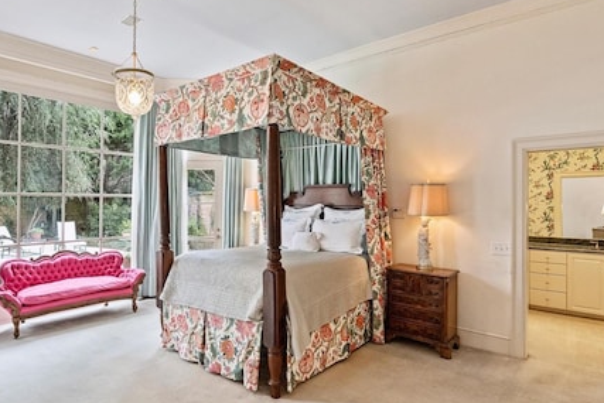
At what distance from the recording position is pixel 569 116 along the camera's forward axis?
3.63m

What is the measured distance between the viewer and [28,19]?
11.7ft

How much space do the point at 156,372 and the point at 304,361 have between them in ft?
4.10

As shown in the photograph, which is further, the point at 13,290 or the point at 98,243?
the point at 98,243

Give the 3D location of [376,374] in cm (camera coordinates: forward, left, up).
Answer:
(328, -61, -145)

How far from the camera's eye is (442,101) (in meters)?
4.20

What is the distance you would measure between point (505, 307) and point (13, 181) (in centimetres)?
552

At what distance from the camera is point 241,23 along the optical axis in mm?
3866

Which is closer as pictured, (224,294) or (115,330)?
(224,294)

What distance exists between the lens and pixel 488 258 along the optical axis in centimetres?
396

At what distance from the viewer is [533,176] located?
19.7 feet

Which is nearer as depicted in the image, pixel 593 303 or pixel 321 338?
pixel 321 338

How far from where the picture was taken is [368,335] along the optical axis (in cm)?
402

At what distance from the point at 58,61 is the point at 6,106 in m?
0.82

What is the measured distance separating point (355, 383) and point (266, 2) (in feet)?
11.0

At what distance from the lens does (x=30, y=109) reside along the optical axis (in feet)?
14.5

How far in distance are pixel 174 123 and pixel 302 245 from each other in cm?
190

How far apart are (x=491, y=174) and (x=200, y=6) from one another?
3186 millimetres

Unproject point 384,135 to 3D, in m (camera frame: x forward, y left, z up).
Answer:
(4.41, -0.88, 0.73)

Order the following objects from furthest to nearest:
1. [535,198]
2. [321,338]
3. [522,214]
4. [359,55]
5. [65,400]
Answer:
1. [535,198]
2. [359,55]
3. [522,214]
4. [321,338]
5. [65,400]

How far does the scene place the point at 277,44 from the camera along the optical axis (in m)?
4.45

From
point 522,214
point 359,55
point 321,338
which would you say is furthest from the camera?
point 359,55

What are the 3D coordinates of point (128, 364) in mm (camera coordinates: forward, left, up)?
(3184, 1541, -1437)
